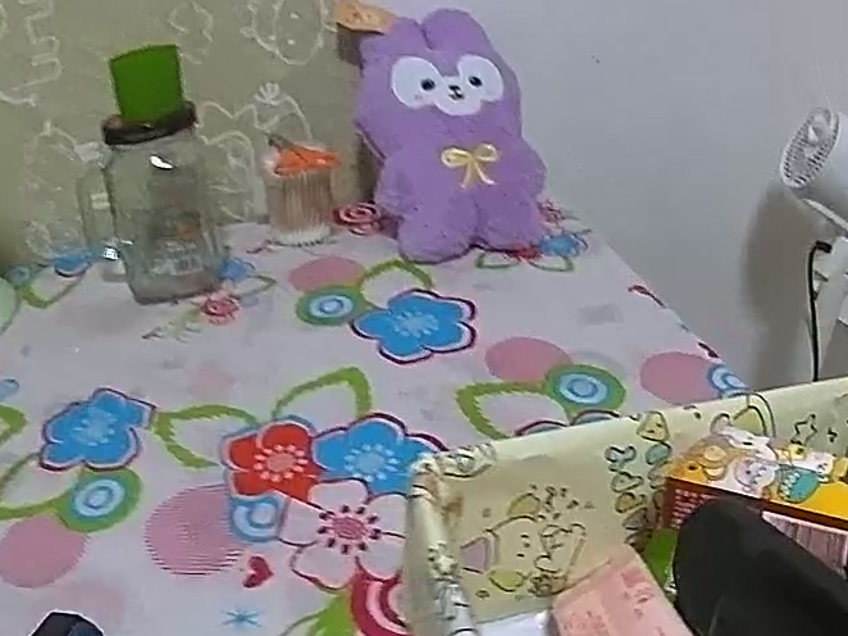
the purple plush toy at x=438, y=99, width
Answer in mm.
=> 119
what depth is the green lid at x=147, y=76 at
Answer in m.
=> 0.495
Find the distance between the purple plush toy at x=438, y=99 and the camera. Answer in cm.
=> 58.9
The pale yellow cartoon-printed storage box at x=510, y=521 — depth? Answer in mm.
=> 275
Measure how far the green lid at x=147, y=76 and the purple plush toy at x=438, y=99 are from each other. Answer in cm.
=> 22.5
